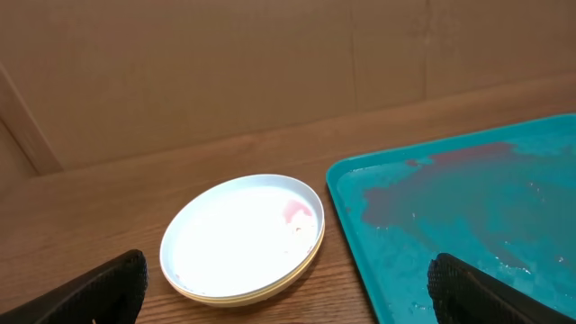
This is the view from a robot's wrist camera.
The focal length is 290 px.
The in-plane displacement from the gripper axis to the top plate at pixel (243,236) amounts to 54 millimetres to the left and 156 millimetres down.
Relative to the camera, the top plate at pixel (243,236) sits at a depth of 344 millimetres.
